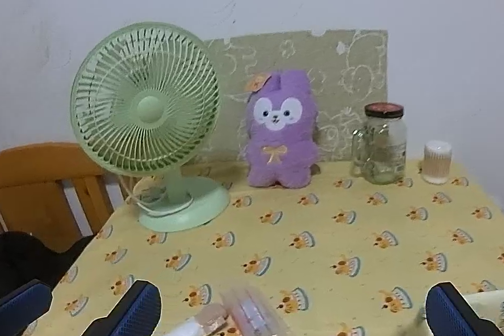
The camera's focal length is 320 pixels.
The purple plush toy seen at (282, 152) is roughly 12.2 centimetres across.
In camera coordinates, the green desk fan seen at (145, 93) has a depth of 36.6 centimetres.
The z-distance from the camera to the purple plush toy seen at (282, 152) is 57.8 centimetres.
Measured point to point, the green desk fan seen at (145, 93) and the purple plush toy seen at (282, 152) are 27.6 centimetres apart.
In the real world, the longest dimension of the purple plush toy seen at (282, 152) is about 22.1 centimetres.
